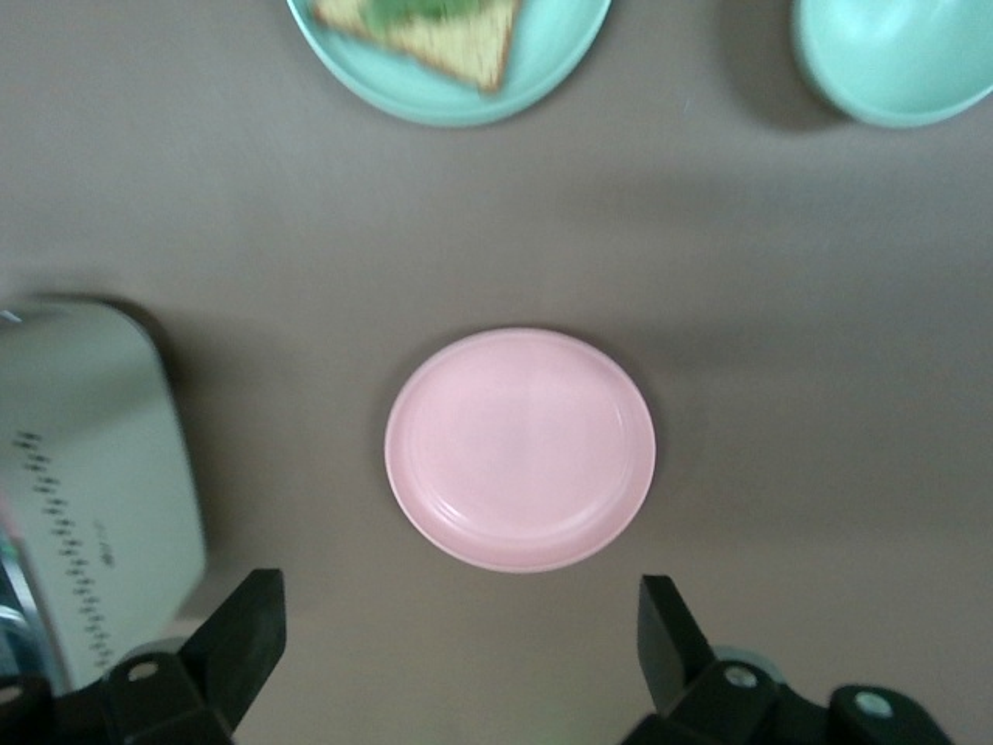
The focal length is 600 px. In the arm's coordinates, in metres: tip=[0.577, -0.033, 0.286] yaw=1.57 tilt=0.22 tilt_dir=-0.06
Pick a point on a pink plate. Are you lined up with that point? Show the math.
Pink plate: at (522, 450)
Where the gripper would land: (491, 348)
Error right in the image ≈ 0.021 m
Error up in the image ≈ -0.083 m
Image right, in the arm's axes = (cos(yaw), sin(yaw)) = (cos(1.57), sin(1.57)) = (0.001, 1.000)
Image up, in the arm's axes = (-sin(yaw), cos(yaw)) = (-1.000, 0.001)
Move = error right × image right + error up × image up = 0.021 × (0.001, 1.000) + (-0.083) × (-1.000, 0.001) = (0.083, 0.021) m
New position = tip + move = (0.577, -0.033) + (0.083, 0.021) = (0.660, -0.012) m
Distance to move = √(0.083² + 0.021²) = 0.086 m
Lined up (within 0.02 m)? 0.086 ≥ 0.02, so no
